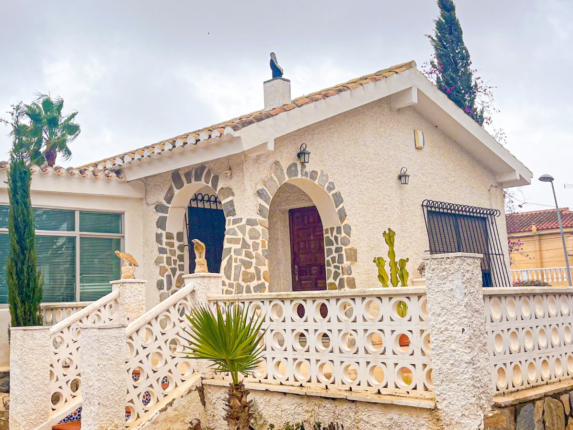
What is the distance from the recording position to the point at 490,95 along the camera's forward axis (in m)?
23.7

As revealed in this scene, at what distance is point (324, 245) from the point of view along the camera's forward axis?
11065 millimetres

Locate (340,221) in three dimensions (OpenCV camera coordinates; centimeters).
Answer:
(85, 11, 1076)

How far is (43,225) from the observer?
1055 cm

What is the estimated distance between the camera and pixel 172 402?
6992 mm

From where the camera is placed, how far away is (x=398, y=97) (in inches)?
472

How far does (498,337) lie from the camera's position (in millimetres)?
5617

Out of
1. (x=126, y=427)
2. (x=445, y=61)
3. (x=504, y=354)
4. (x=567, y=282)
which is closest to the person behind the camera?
(x=504, y=354)

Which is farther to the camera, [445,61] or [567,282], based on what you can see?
[445,61]

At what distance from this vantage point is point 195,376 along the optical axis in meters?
7.42

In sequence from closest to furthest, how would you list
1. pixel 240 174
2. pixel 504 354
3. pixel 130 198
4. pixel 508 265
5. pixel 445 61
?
pixel 504 354 → pixel 240 174 → pixel 130 198 → pixel 508 265 → pixel 445 61

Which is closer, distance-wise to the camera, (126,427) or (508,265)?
(126,427)

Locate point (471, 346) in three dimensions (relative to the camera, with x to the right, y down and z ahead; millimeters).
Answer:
(1376, 981, 5143)

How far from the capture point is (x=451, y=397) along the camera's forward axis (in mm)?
5222

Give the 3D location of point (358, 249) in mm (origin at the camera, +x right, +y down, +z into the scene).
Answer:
(1146, 549, 10906)

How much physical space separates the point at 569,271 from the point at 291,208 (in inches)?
310

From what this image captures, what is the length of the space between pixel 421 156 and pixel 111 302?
6671mm

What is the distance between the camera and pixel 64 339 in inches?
307

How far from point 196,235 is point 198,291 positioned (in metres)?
4.00

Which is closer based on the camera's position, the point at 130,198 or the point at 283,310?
the point at 283,310

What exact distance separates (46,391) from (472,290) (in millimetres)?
4893

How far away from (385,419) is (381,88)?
676 cm

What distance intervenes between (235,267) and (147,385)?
9.24ft
